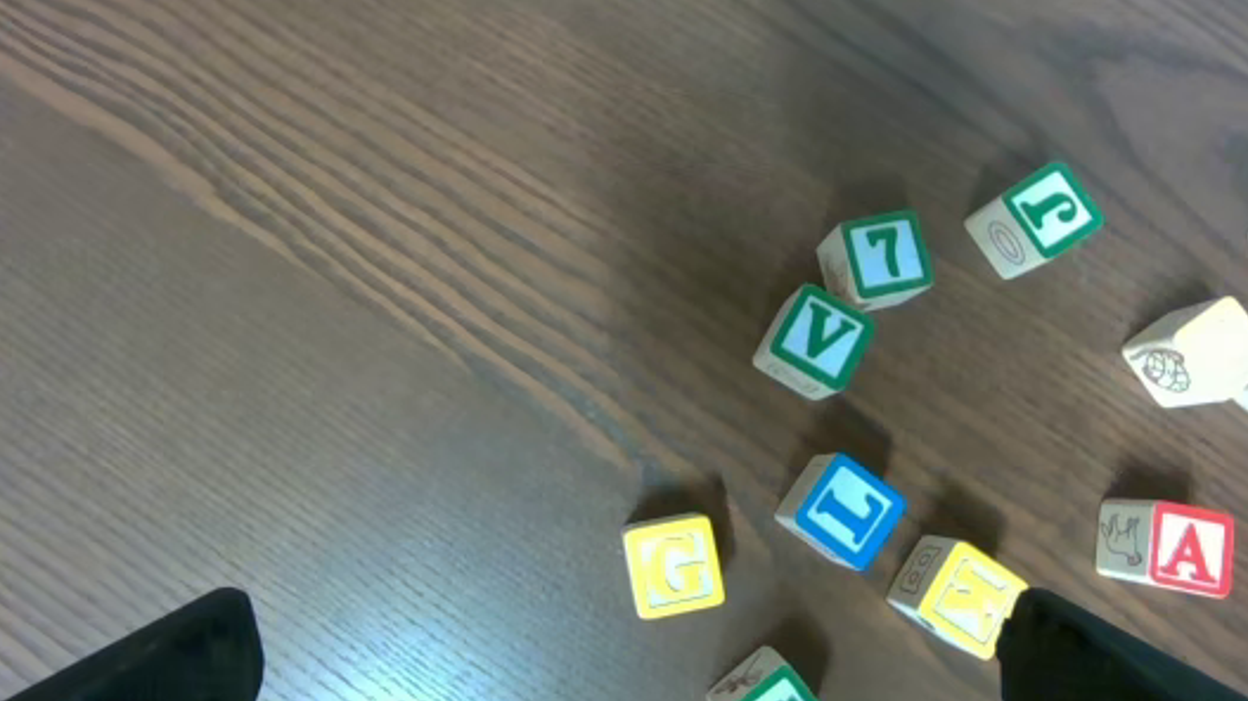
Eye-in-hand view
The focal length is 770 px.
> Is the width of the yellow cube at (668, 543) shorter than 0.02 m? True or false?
false
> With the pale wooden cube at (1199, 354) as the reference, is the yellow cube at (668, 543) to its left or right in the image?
left
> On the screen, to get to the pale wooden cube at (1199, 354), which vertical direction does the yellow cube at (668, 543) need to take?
up
